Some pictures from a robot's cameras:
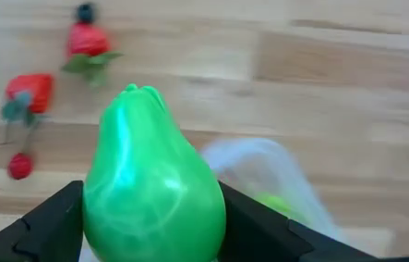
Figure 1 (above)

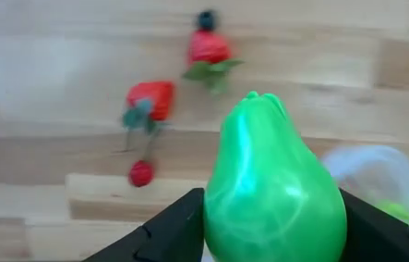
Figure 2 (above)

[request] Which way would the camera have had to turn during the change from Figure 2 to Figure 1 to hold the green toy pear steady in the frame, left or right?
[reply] left
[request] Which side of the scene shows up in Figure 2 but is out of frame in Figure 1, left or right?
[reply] left
